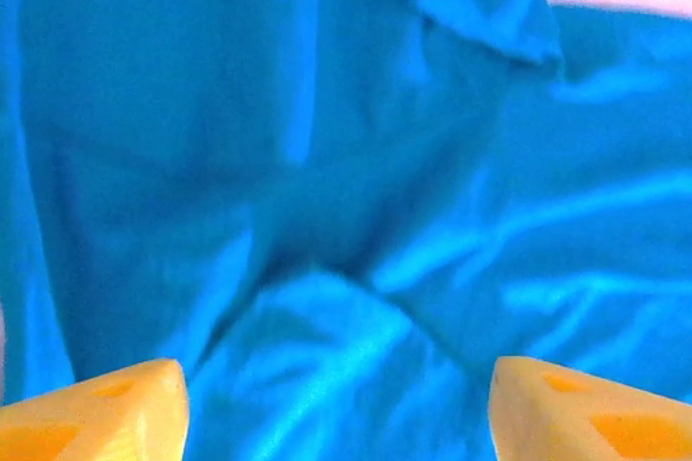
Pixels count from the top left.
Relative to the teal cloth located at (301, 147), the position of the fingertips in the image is lower.
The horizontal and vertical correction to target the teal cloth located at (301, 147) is 0.011 meters left and 0.006 meters up.
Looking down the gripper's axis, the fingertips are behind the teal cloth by 0.093 meters.
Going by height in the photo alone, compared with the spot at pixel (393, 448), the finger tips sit higher.
